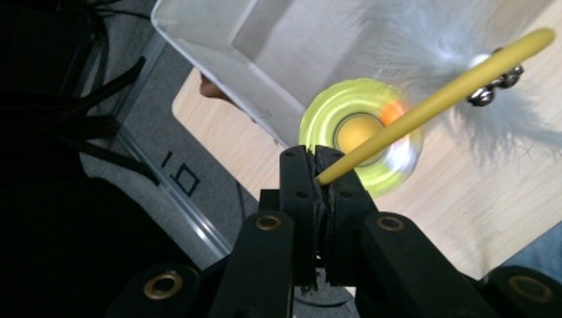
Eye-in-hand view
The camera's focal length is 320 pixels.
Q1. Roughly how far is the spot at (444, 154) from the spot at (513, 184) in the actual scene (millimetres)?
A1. Approximately 99 mm.

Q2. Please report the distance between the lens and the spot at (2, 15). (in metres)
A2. Close to 1.227 m.

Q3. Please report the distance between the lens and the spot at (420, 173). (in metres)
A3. Somewhere near 0.492 m.

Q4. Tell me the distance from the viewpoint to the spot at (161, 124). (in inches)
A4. The camera is 58.9 in from the spot at (161, 124).

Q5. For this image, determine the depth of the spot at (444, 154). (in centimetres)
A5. 47.6 cm or so.

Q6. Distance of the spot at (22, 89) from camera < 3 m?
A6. yes

